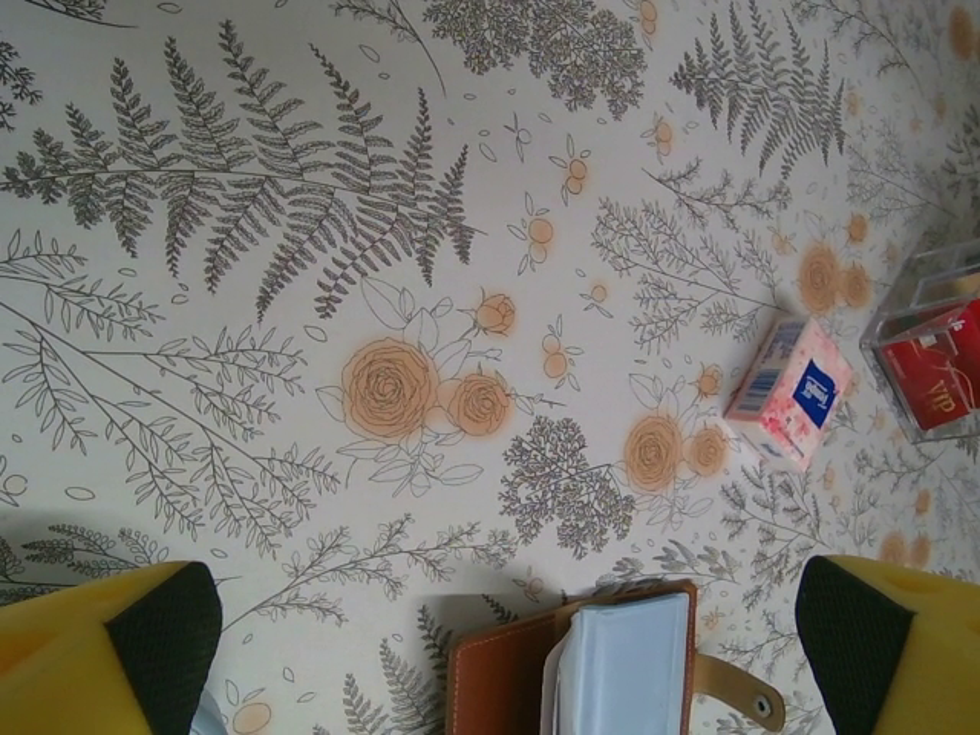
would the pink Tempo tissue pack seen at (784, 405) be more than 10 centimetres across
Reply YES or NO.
NO.

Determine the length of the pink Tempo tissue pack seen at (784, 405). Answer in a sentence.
The longest visible dimension of the pink Tempo tissue pack seen at (784, 405) is 7.7 centimetres.

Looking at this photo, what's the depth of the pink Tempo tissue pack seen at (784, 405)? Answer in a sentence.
The camera's distance to the pink Tempo tissue pack seen at (784, 405) comes out to 31.9 centimetres.

